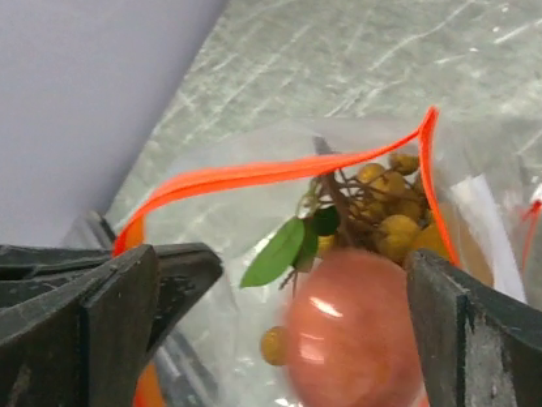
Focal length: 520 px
### camera to the spot at x=290, y=85 distance pls
(Unit: inches) Number only.
19.0

### Range to the spot at x=7, y=18? (Unit: inches) Number only.
19.3

### More than 34 inches between the camera and the spot at x=48, y=8? (Y/N)
N.

### Report the point-to-point distance between the spot at x=8, y=227 and the spot at x=86, y=304. (Unit: inches) Number only.
22.6

